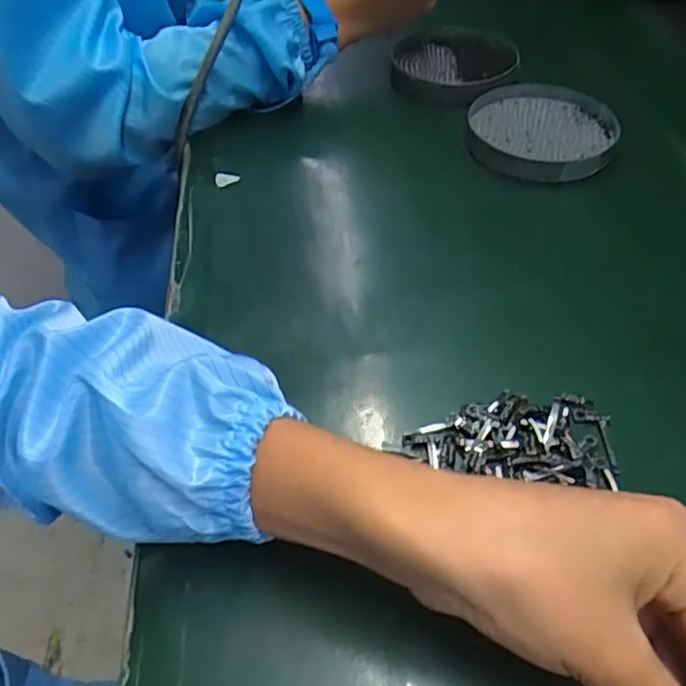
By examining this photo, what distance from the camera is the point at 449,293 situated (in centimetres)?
39.6

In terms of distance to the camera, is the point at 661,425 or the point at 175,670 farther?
the point at 661,425

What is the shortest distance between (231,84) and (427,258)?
0.24 m

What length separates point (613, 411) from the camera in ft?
1.05

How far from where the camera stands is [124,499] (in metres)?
0.27

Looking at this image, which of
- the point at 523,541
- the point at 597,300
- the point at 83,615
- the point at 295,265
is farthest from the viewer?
the point at 83,615

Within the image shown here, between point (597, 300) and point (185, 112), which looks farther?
point (185, 112)

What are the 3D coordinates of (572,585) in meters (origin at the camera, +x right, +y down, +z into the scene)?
(0.070, 0.074, 0.188)

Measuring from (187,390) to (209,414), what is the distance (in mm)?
14

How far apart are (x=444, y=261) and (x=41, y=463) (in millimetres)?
277

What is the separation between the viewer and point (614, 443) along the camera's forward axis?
30.7 centimetres

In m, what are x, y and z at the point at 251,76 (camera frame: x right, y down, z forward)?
(-0.077, -0.225, 0.520)

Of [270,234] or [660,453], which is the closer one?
[660,453]

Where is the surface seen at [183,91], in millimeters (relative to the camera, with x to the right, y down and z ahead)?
(-129, -204, 501)

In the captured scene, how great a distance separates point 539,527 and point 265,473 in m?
0.10

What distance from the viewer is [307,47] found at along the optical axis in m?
0.53

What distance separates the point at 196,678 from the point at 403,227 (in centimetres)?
31.9

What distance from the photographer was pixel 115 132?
512mm

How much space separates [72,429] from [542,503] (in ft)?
0.58

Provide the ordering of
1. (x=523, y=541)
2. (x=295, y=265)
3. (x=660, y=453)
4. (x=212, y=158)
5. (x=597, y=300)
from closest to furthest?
(x=523, y=541), (x=660, y=453), (x=597, y=300), (x=295, y=265), (x=212, y=158)

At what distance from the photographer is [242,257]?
431 mm

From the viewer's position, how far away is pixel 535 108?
0.52 meters

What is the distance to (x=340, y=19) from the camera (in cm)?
55.5
